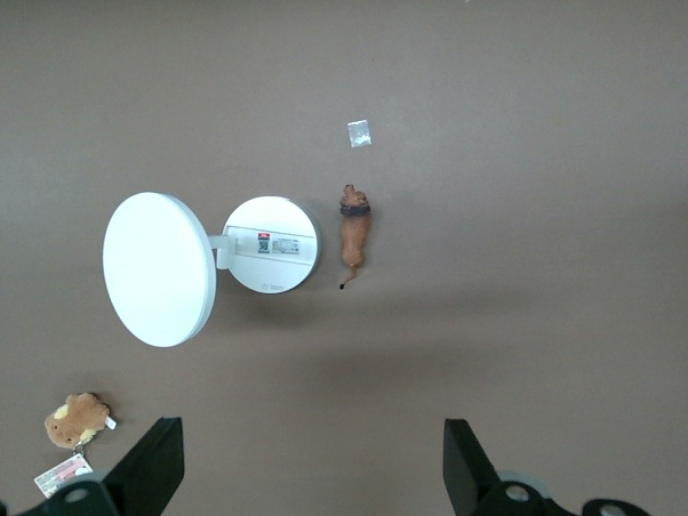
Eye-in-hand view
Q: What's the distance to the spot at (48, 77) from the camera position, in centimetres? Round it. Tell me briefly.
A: The spot at (48, 77) is at a depth of 57 centimetres.
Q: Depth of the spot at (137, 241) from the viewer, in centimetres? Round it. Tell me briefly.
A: From where the picture was taken, the spot at (137, 241) is about 34 centimetres away.
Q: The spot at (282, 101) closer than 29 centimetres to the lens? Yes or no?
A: no
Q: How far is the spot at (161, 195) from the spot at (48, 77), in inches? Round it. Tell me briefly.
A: As the crow flies, the spot at (161, 195) to the spot at (48, 77) is 16 inches.
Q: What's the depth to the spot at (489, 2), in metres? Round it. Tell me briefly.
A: The distance between the lens and the spot at (489, 2) is 0.51 metres.
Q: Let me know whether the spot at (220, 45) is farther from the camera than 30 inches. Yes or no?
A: no
